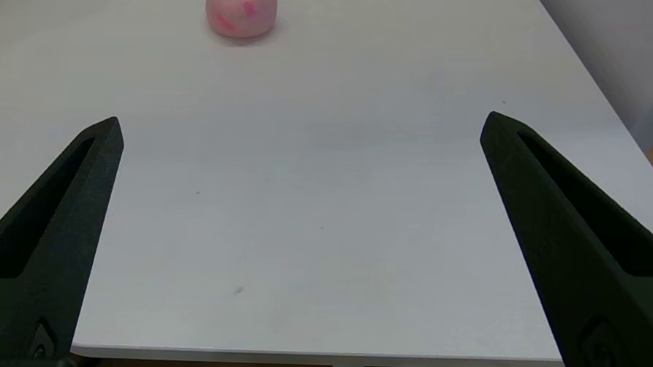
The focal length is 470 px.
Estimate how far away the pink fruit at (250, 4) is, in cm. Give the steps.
Actual span: about 5.9 cm
Edge pixels: (206, 4), (276, 4)
Apparent span = 276 - 206 = 70 px
Distance = focal length * actual span / apparent span = 470 * 5.9 / 70 = 39.6 cm
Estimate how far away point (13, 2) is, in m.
0.452
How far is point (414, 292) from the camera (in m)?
0.244
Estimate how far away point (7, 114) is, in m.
0.341
